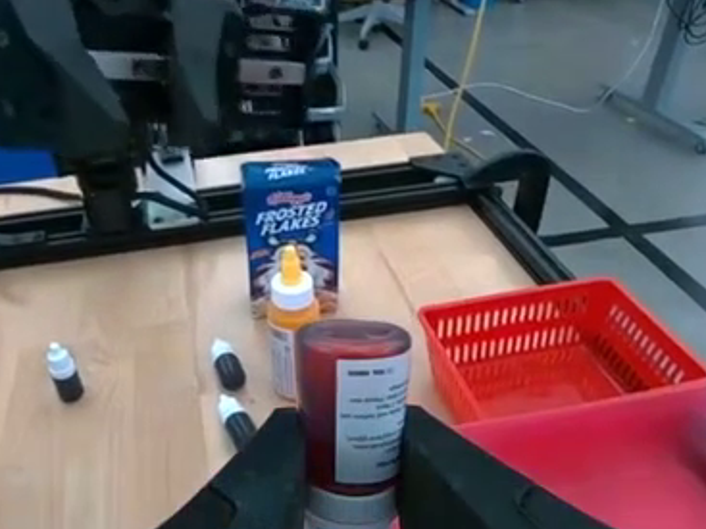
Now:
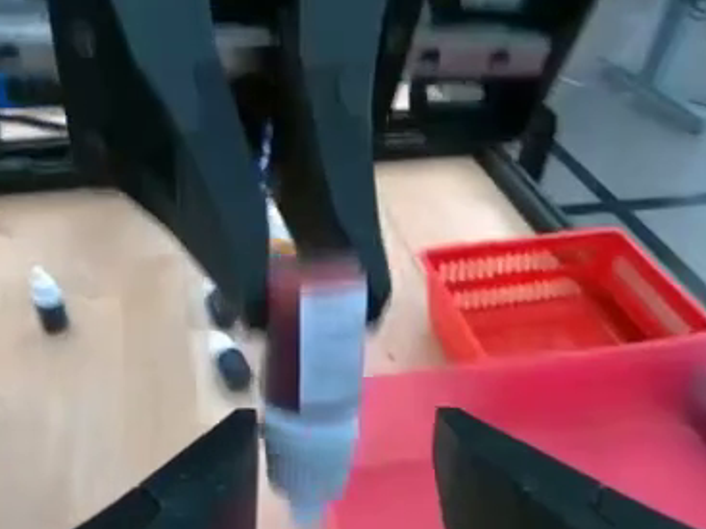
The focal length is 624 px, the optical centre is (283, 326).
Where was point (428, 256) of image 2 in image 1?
[425, 315]
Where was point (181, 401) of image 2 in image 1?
[193, 465]
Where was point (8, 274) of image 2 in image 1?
[25, 344]
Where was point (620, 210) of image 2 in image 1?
[631, 234]
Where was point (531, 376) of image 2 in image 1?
[528, 432]
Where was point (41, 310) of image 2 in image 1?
[57, 381]
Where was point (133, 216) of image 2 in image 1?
[143, 282]
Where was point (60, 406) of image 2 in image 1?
[77, 476]
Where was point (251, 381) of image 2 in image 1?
hidden
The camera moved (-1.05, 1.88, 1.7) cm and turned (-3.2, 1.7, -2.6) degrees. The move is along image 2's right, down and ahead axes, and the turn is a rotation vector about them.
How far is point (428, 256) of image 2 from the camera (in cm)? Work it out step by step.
In image 1: (425, 315)
Lens distortion: small
Corrected for the turn = (425, 315) rotated by (3.2, -1.7, 2.6) degrees = (407, 286)
Disparity in y = 286 - 256 = 30 px
Pixels from centre = 286 - 326 = -40 px
Depth = (focal length * move down - pixels from centre * move ahead) / disparity = (624 * 1.88 - (-40) * 1.7) / 30 = (1173.12 - (-68)) / 30 = 1241.12 / 30 = 41.4 cm
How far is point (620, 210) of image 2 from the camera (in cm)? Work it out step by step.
In image 1: (631, 234)
Lens distortion: small
Corrected for the turn = (631, 234) rotated by (3.2, -1.7, 2.6) degrees = (615, 215)
Disparity in x = 615 - 620 = -5 px, too small to triangulate
Depth ≈ 210.0 cm
